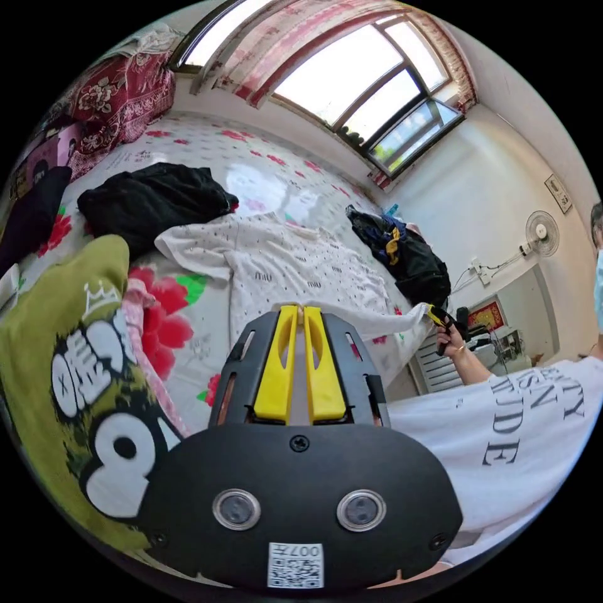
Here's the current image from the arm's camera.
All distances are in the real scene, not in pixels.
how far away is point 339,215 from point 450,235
Best guess: 1948 mm.
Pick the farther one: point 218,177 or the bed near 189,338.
Point 218,177 is further away.
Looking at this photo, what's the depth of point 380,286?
912 mm.
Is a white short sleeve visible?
Yes.
